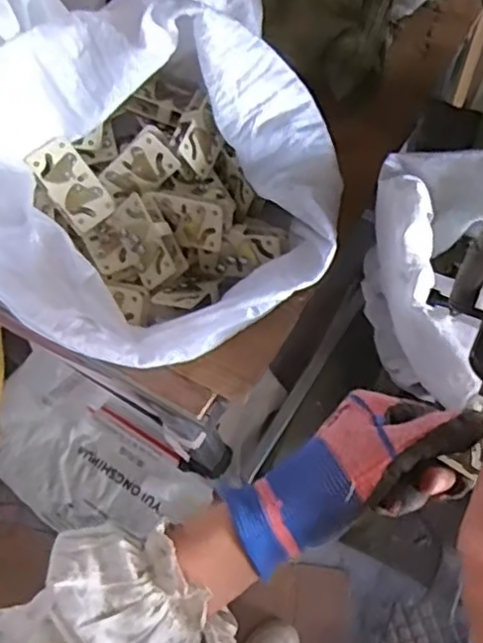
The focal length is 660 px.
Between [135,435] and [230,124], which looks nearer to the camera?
[230,124]

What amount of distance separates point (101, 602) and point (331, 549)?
1069 millimetres

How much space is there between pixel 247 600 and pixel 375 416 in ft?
3.446

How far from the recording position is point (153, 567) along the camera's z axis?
0.353 meters

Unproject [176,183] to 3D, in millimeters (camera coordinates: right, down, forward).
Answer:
(-61, -128, 616)

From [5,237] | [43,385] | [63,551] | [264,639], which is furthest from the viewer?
[43,385]

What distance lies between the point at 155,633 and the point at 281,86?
0.433 m

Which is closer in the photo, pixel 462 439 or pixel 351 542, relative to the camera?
pixel 462 439

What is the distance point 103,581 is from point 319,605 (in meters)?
1.063

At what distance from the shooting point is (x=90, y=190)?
0.598 metres

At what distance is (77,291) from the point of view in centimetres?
52.1

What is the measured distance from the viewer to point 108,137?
0.642 m

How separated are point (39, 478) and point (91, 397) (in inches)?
11.56

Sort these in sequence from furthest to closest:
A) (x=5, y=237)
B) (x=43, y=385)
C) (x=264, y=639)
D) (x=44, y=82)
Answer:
1. (x=43, y=385)
2. (x=264, y=639)
3. (x=44, y=82)
4. (x=5, y=237)

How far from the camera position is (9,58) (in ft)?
1.731

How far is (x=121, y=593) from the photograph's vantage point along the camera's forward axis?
0.351 metres

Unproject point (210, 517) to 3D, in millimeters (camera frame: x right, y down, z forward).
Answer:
(-17, 108, 359)

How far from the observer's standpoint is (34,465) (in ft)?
4.896

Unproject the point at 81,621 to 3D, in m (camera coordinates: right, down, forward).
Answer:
(-0.079, 0.150, 0.327)

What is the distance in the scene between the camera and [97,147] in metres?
0.616

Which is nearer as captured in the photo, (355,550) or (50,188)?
(50,188)

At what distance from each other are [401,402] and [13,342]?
1138mm

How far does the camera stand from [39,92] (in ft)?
1.833
